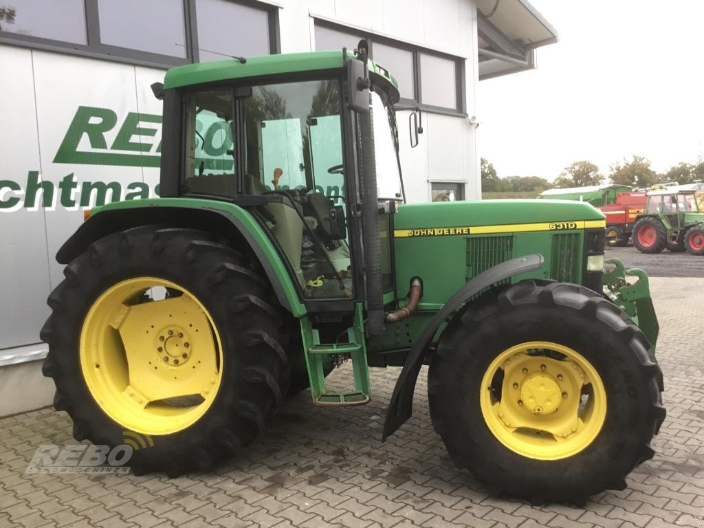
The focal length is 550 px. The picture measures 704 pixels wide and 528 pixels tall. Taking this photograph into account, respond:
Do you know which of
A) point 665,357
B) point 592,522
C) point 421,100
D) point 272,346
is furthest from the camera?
point 421,100

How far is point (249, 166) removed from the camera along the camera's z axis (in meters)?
3.38

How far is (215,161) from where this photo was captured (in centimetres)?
349

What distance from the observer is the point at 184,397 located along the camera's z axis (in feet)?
14.6

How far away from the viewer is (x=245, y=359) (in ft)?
10.4

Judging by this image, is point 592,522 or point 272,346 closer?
point 592,522

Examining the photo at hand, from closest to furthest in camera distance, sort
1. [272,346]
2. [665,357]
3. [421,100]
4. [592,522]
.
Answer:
[592,522] < [272,346] < [665,357] < [421,100]

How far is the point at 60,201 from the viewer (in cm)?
468

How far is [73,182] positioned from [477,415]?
12.7 ft

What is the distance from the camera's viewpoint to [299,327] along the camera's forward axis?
3541 mm

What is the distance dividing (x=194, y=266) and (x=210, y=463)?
116 centimetres

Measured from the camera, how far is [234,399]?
319 cm

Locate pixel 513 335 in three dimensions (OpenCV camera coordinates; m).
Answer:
(0.84, 0.37, 2.87)

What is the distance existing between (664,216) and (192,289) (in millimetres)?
19715

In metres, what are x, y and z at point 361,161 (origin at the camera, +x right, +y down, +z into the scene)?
(0.06, -0.60, 3.21)

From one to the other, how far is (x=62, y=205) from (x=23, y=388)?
5.05 ft

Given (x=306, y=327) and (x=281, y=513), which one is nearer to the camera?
(x=281, y=513)

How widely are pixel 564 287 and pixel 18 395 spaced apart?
4.25 m

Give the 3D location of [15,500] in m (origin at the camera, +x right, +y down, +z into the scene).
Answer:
(-1.88, 1.32, 3.09)

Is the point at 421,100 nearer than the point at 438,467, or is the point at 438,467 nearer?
the point at 438,467

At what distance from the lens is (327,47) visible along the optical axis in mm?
7477

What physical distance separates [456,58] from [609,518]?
8.42 metres

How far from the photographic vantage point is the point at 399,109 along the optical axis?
5.02 meters
